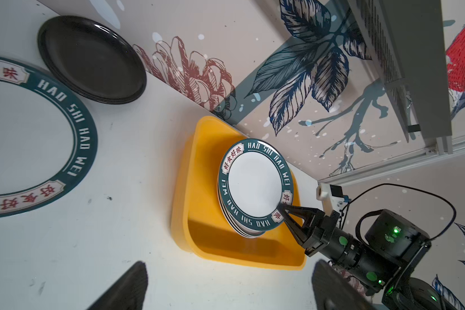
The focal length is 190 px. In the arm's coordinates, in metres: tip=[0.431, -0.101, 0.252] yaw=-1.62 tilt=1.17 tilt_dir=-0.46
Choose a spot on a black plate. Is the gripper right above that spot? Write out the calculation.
Black plate: at (89, 57)
Going straight down, the gripper lands at: (97, 279)
Gap right in the picture ≈ -0.108 m
Gap up in the picture ≈ 0.298 m
Picture right, in the arm's axes = (cos(yaw), sin(yaw)) = (cos(-1.62), sin(-1.62)) = (-0.049, -0.999)
Picture up, in the arm's axes = (-sin(yaw), cos(yaw)) = (0.999, -0.049)
Move = gap right × picture right + gap up × picture up = -0.108 × (-0.049, -0.999) + 0.298 × (0.999, -0.049) = (0.303, 0.093) m
New position = tip + move = (0.431, -0.101) + (0.303, 0.093) = (0.734, -0.008) m
Length of the move = √(0.303² + 0.093²) = 0.317 m
Lined up (within 0.02 m)? 0.317 ≥ 0.02, so no
